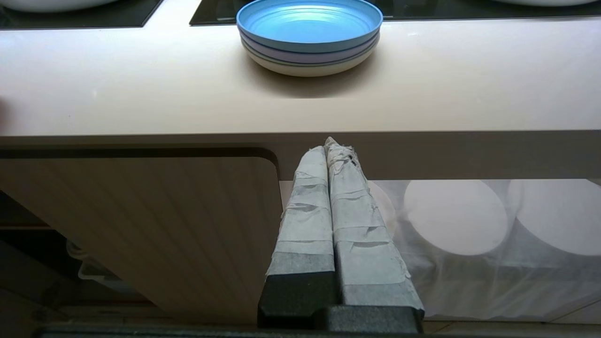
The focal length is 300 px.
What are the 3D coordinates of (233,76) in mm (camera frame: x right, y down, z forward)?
(-93, -121, 400)

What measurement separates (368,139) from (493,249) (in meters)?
0.54

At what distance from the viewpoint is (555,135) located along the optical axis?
0.33 meters

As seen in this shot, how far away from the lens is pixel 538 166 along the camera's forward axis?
370 millimetres

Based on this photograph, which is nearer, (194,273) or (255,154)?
(255,154)

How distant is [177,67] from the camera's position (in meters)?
0.42

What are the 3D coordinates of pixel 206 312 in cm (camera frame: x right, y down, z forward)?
(-28.0, 42.1, 86.8)

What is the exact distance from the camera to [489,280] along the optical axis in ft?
2.29

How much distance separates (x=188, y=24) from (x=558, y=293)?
1.06 metres

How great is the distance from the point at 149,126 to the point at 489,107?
39.2 cm

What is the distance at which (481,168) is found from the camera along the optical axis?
37.4cm

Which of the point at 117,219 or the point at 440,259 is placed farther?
the point at 440,259

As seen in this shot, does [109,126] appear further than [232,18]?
No

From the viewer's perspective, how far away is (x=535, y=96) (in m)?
0.36

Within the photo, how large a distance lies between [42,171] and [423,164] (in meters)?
0.49

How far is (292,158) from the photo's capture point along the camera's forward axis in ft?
1.16

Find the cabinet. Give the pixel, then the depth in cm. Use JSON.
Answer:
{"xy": [155, 226], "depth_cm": 48.8}

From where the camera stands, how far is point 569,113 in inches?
13.44
